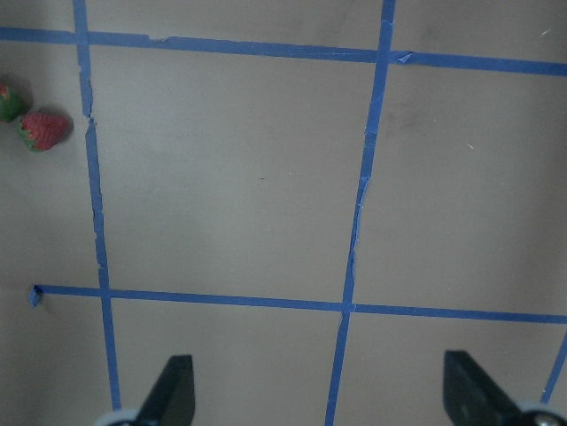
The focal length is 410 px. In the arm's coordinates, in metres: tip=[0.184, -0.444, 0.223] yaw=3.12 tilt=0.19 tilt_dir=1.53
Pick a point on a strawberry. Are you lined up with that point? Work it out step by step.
Strawberry: at (42, 130)
Going straight down, the gripper lands at: (300, 205)
Offset right in the picture ≈ -0.212 m
Offset up in the picture ≈ 0.074 m
Picture right, in the arm's axes = (cos(yaw), sin(yaw)) = (cos(3.12), sin(3.12)) = (-1.000, 0.022)
Picture up, in the arm's axes = (-sin(yaw), cos(yaw)) = (-0.022, -1.000)
Move = offset right × picture right + offset up × picture up = -0.212 × (-1.000, 0.022) + 0.074 × (-0.022, -1.000) = (0.210, -0.079) m
Goal = tip + move = (0.184, -0.444) + (0.210, -0.079) = (0.394, -0.523) m
Distance to move = √(0.210² + (-0.079)²) = 0.224 m
Lined up (within 0.02 m)? 0.224 ≥ 0.02, so no
